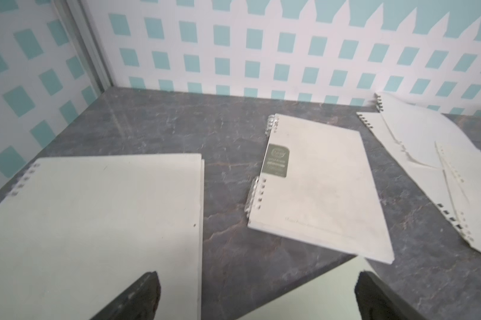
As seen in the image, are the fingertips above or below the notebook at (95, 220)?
below

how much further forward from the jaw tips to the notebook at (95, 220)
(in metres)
about 0.085 m

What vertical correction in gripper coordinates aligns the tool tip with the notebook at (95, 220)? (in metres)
0.033 m down

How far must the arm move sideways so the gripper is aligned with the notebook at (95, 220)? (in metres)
0.148 m left

